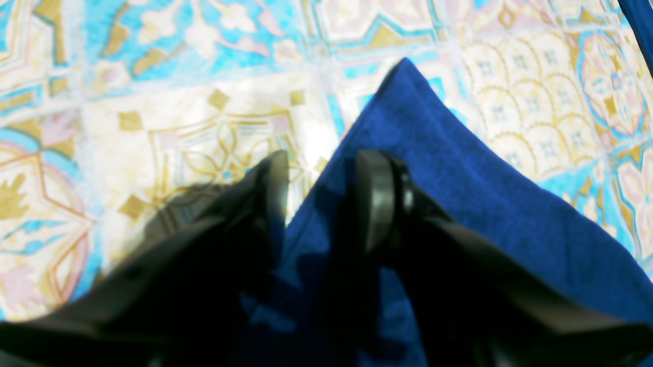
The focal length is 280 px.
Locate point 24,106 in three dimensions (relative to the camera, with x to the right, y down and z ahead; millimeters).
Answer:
(-103, -27, 91)

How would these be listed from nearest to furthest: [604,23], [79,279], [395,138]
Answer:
[79,279]
[395,138]
[604,23]

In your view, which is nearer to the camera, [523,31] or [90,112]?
[90,112]

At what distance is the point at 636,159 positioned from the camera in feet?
0.593

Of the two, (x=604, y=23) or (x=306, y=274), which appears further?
(x=604, y=23)

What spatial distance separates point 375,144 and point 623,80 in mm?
201

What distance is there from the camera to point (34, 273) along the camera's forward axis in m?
0.084

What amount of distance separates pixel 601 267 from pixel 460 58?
0.136 meters

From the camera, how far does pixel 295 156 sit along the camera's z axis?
11.5 centimetres

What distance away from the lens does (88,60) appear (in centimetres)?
9.9

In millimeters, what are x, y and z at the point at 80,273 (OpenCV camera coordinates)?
(-82, 29, 89)

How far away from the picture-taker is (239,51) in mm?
114

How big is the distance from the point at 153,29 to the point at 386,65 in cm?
9.9

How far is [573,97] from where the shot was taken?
17.2cm

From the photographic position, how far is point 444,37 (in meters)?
0.148

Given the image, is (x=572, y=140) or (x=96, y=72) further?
(x=572, y=140)

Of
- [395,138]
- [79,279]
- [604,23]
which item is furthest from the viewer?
[604,23]

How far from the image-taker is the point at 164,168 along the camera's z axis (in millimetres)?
101

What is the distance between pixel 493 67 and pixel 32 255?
216 mm

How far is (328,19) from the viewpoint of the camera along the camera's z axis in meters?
0.128

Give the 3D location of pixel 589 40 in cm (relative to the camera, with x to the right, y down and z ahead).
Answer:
(17.4, -9.9, 18.4)

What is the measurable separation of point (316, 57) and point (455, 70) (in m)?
0.076
